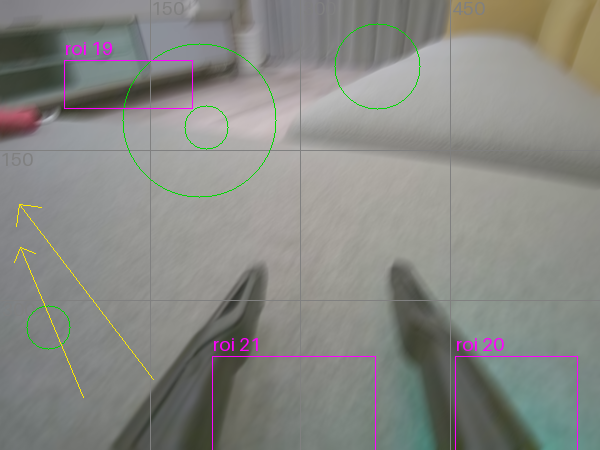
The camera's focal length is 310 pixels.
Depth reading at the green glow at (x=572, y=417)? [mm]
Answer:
72 millimetres
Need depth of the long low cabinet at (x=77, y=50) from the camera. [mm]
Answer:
1872 millimetres
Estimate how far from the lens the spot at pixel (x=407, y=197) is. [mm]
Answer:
180 millimetres
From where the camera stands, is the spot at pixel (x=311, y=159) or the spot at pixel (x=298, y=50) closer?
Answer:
the spot at pixel (x=311, y=159)
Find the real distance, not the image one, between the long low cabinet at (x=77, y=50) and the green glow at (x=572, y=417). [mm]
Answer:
2476 millimetres
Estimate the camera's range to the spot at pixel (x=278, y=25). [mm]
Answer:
3770 millimetres
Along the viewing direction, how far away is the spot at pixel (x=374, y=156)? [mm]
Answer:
255 millimetres
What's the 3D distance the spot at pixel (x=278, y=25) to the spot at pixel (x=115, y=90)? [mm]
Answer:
2191 millimetres
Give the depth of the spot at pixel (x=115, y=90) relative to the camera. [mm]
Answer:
2432 millimetres
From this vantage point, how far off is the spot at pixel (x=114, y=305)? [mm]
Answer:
118 millimetres
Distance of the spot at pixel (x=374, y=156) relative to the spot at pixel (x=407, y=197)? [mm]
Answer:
85 millimetres
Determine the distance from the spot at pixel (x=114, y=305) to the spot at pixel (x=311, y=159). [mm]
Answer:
169 millimetres
